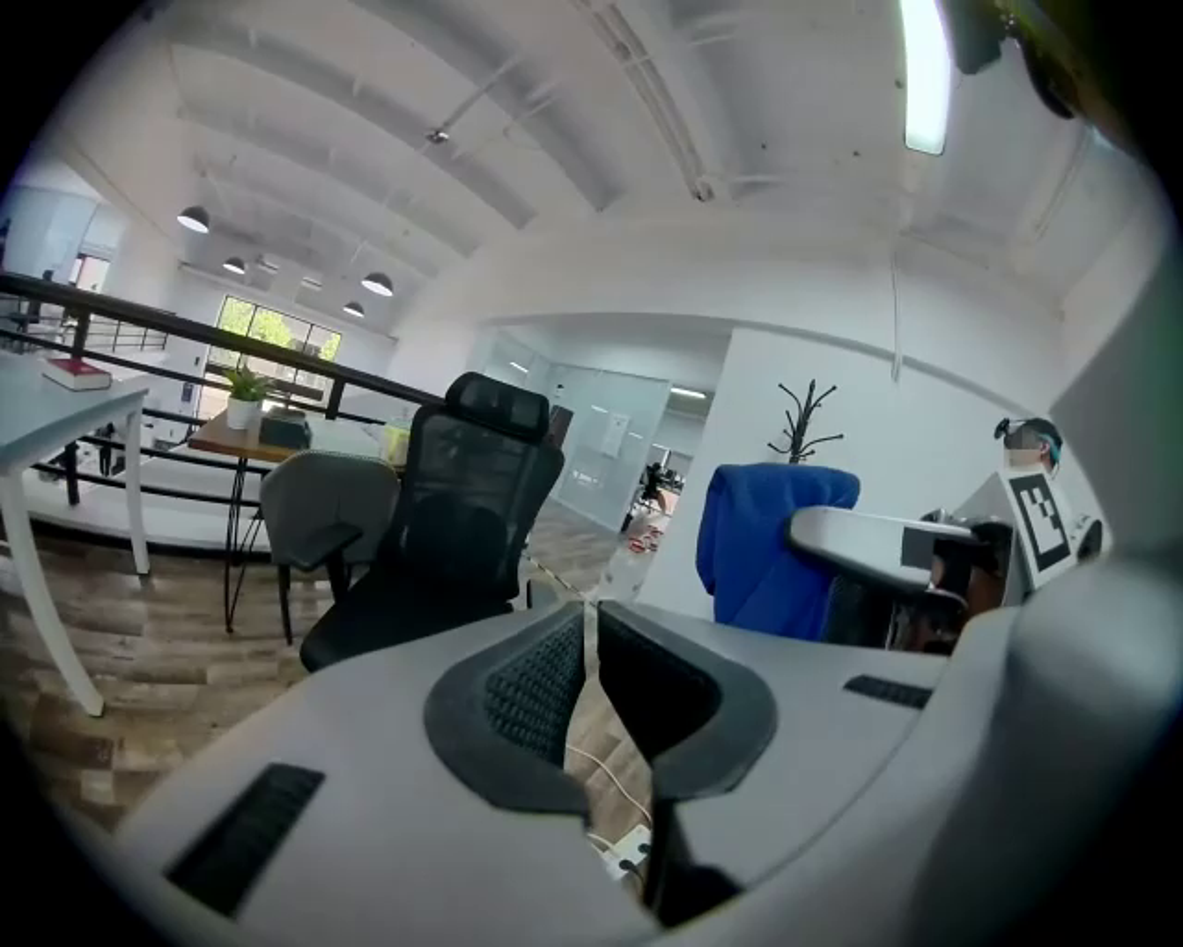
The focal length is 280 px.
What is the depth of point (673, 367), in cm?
371.5
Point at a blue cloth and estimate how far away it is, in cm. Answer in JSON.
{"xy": [769, 590], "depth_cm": 11.9}
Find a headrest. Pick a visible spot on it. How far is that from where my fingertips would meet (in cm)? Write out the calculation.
Where the fingertips would meet: at (608, 596), depth ≈ 11.0 cm
Headrest: at (483, 400), depth ≈ 89.8 cm
Forward = object depth - fingertip depth = 89.8 - 11.0 = 78.8 cm
Right of the fingertips ≈ -36.4 cm
Down from the fingertips ≈ -28.2 cm
Total distance = √(forward² + right² + down²) = √(78.8² + (-36.4)² + (-28.2)²) = 91.3 cm
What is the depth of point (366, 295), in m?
4.07
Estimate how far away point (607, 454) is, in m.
4.32
